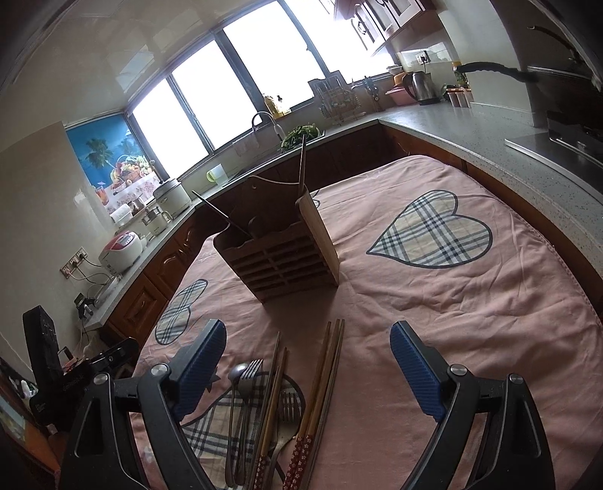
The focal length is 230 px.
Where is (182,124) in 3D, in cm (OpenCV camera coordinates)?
(-128.7, -139.4, 185.6)

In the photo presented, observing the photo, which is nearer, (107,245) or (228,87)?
(107,245)

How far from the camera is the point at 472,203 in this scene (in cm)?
31.5

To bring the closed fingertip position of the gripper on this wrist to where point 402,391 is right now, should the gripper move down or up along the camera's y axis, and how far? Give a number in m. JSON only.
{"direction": "down", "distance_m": 0.088}

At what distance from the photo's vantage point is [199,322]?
0.424 meters

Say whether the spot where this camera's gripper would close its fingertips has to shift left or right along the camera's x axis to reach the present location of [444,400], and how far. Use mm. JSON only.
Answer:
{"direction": "right", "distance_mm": 47}

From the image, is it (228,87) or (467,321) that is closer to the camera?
(467,321)

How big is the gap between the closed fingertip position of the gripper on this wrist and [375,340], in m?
0.142

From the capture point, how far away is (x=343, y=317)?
287 millimetres

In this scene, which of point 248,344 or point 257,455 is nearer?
point 257,455

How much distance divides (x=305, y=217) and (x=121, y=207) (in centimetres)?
199.5

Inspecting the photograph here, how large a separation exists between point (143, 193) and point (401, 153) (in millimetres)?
2299

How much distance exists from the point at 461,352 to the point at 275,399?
20.3cm

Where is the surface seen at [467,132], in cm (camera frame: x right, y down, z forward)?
(44.0, -34.6, 45.2)

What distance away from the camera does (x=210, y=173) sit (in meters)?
1.745

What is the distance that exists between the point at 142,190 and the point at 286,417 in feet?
8.168

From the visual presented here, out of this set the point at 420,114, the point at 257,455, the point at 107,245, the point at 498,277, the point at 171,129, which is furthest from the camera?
the point at 171,129

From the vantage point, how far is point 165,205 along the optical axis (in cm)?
159.3

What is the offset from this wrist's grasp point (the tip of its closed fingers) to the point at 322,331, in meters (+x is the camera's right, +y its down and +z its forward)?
(0.019, 0.056, 0.155)

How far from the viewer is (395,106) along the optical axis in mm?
1368

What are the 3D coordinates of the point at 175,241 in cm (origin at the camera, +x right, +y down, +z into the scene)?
(-85.8, -11.1, 135.3)

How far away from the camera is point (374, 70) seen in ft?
4.783

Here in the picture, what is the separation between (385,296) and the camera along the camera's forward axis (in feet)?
0.921

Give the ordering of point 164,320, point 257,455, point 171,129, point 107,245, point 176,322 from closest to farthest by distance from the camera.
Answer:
point 257,455 < point 176,322 < point 164,320 < point 107,245 < point 171,129

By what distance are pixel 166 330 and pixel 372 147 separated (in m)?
1.364

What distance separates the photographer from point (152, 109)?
171.5cm

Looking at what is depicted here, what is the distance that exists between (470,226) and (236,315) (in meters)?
0.414
